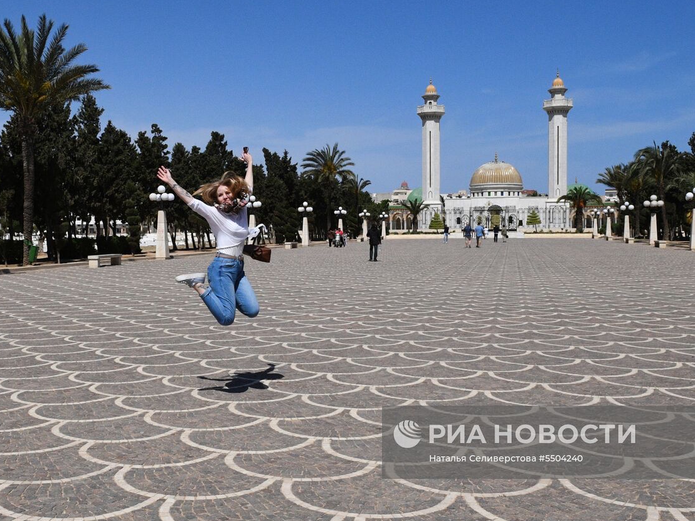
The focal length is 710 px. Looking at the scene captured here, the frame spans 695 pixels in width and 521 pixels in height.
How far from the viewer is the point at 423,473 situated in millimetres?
3493

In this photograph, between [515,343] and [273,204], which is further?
[273,204]

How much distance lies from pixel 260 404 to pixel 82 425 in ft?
3.71

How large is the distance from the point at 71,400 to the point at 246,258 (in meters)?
25.1

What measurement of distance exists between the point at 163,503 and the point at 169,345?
445 cm

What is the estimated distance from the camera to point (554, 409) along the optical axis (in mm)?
4605

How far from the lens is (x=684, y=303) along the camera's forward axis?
10.8 m

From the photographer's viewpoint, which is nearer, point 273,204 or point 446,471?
point 446,471

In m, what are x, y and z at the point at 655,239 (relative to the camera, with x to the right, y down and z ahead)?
(17.15, -1.15, 38.99)

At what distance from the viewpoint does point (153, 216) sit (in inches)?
1839

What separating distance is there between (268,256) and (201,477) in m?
2.14

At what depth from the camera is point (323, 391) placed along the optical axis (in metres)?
5.29

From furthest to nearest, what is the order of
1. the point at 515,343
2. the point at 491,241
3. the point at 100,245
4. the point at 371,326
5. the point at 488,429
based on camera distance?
the point at 491,241, the point at 100,245, the point at 371,326, the point at 515,343, the point at 488,429

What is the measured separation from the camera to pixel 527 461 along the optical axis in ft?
11.9

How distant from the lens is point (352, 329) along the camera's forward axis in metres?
8.52

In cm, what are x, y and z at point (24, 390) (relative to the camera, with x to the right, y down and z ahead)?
(-244, 98, 553)

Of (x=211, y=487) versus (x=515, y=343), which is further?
(x=515, y=343)

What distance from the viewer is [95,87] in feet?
84.2

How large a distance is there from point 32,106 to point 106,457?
74.9 feet

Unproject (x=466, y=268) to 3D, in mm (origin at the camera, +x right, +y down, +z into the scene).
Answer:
(3549, 244, 21181)

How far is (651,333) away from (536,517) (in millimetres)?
5445

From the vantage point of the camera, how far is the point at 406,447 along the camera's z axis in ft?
12.8

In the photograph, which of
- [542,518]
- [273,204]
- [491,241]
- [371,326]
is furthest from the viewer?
[491,241]
